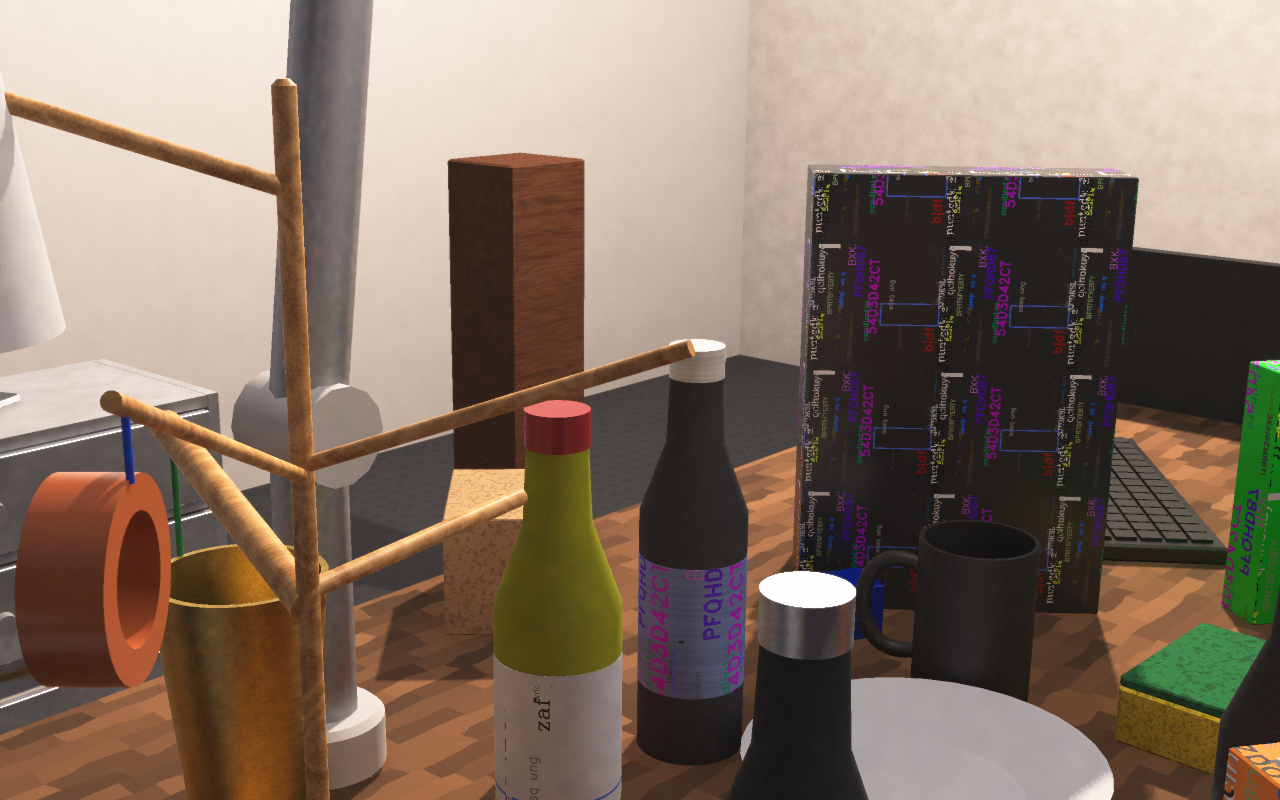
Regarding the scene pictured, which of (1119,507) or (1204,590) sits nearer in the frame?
(1204,590)

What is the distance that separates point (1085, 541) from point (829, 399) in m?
0.20

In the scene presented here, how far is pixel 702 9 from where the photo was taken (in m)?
4.61

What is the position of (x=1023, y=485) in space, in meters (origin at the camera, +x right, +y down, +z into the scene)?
(0.261, 0.058, 1.022)

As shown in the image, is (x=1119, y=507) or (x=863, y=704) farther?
(x=1119, y=507)

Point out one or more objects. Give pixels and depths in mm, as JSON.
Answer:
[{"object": "bottle", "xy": [557, 628], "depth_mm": 666}, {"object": "cup", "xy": [233, 679], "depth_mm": 595}]

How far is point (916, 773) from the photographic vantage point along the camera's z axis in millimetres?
816

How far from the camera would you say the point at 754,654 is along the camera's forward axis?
973mm

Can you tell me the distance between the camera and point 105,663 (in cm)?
33.0

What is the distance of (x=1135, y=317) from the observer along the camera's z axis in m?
1.58

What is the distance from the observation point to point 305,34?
72.7cm

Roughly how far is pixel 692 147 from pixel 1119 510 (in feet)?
11.78

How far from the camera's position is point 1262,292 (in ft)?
4.89

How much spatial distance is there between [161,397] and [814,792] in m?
1.53

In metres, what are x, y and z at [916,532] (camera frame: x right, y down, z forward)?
(0.190, 0.091, 1.033)

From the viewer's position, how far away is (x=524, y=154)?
2869 millimetres

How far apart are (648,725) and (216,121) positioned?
9.298 feet
